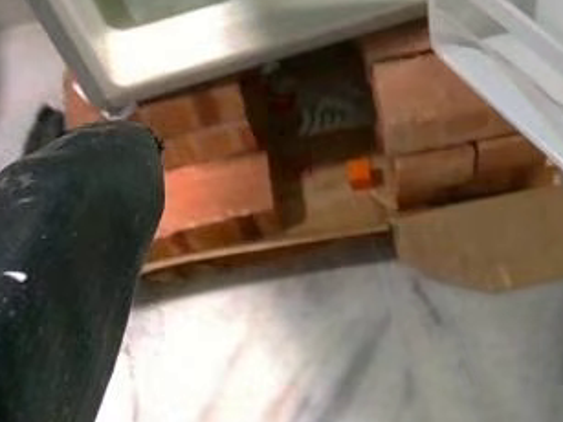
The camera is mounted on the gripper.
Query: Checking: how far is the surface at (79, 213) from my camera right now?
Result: 7.5 cm.
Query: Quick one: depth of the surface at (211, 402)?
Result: 86.8 cm.
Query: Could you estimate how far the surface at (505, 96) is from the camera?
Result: 65.2 cm.
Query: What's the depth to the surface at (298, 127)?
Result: 102.2 cm.
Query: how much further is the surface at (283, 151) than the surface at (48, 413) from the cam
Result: 92.9 cm.
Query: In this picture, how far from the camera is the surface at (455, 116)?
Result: 78.8 cm.
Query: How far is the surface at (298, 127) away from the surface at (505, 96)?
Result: 41.1 cm.
